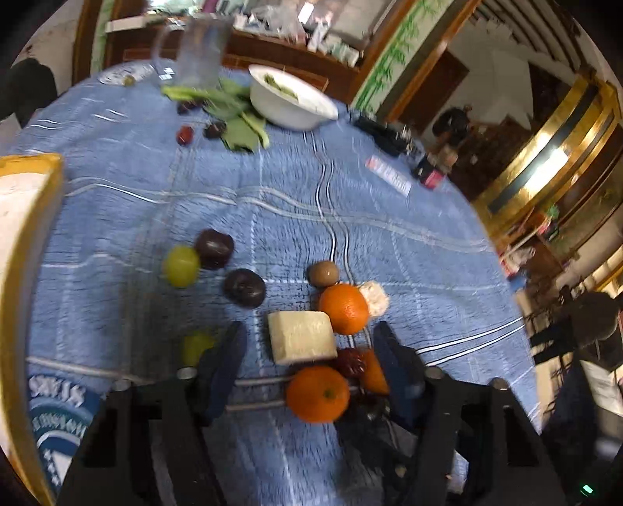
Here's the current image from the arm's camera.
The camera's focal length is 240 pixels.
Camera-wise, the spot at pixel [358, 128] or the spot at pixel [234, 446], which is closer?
the spot at pixel [234, 446]
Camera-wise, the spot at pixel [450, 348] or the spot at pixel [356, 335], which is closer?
the spot at pixel [356, 335]
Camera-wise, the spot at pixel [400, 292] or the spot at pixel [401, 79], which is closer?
the spot at pixel [400, 292]
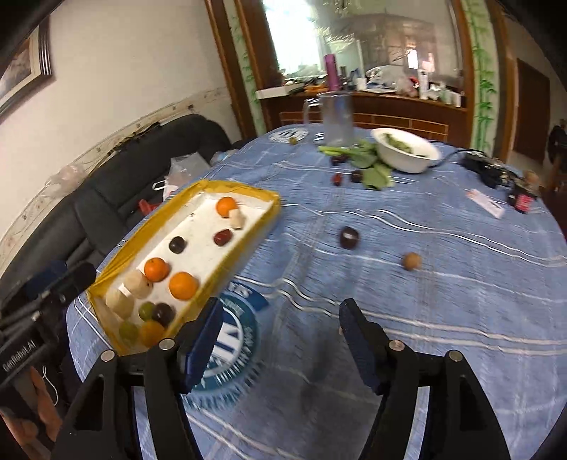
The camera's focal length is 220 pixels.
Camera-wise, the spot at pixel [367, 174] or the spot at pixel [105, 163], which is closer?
the spot at pixel [367, 174]
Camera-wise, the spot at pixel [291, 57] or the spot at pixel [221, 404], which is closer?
the spot at pixel [221, 404]
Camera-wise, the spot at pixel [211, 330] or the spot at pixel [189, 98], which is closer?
the spot at pixel [211, 330]
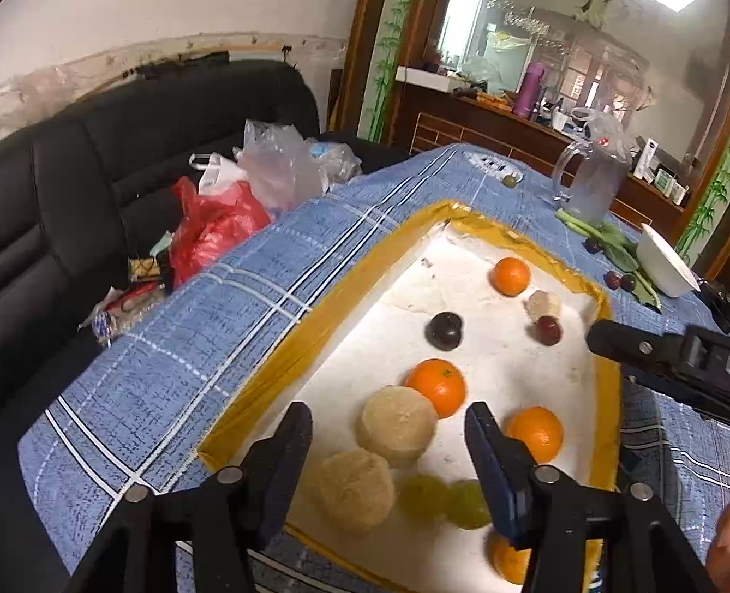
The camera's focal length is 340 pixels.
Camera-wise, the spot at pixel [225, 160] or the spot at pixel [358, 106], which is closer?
the spot at pixel [225, 160]
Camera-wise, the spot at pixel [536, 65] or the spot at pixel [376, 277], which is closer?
the spot at pixel [376, 277]
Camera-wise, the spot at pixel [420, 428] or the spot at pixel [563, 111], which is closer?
the spot at pixel [420, 428]
